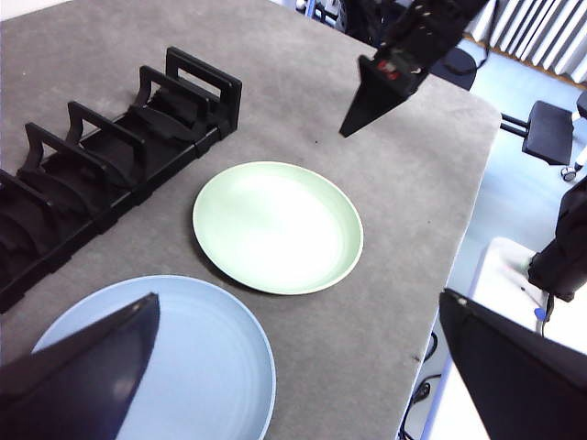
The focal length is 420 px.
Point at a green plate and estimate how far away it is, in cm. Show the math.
Pixel: (276, 225)
Edges: (193, 228), (361, 228)
Apparent size = 361 − 193 = 168 px
Physical size ≈ 20.3 cm
Distance = focal length × physical size ÷ apparent size = 420 × 20.3 ÷ 168 = 50.8 cm
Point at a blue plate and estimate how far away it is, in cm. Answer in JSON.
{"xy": [206, 389], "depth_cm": 36.7}
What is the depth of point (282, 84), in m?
0.715
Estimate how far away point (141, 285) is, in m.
0.398
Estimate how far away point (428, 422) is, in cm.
40.5
